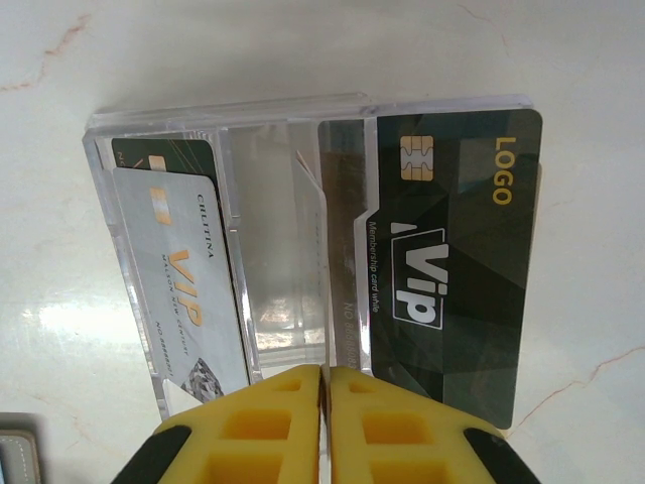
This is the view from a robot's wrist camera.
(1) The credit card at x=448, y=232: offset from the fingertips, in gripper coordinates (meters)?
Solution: 0.031 meters to the right; 0.030 meters up; 0.022 meters forward
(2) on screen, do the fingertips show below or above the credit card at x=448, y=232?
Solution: below
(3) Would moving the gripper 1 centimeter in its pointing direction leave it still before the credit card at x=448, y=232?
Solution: yes
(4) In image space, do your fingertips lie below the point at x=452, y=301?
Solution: yes
